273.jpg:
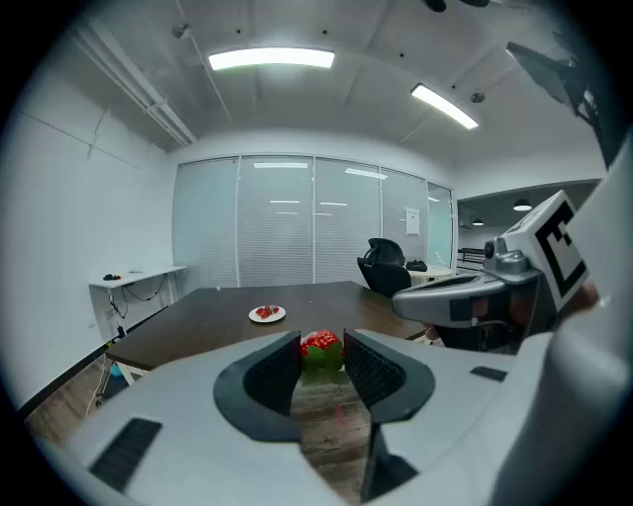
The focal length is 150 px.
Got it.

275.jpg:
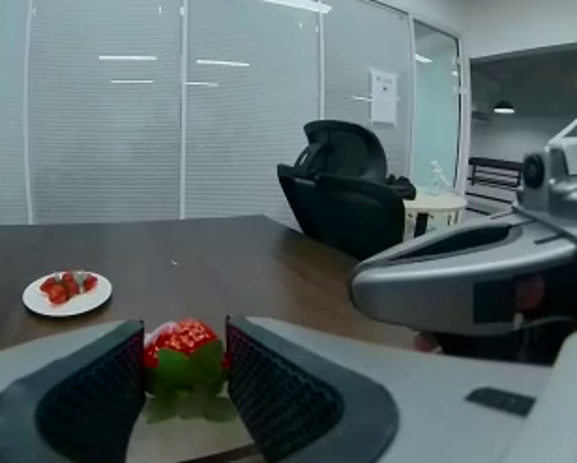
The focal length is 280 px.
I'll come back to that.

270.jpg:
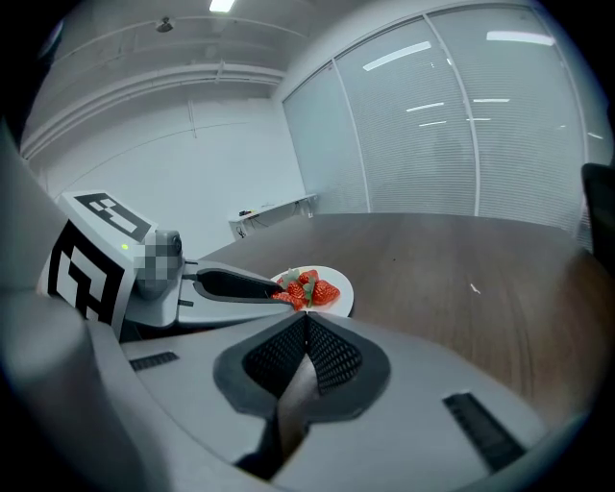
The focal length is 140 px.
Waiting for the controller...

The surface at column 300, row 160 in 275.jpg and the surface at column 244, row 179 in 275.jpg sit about 120 cm from each other.
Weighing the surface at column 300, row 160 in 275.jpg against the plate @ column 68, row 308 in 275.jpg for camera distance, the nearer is the plate @ column 68, row 308 in 275.jpg.
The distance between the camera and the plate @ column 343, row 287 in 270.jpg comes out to 19 cm.
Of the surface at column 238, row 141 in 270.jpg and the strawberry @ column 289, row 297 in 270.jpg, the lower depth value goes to the strawberry @ column 289, row 297 in 270.jpg.
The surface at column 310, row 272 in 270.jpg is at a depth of 22 cm.
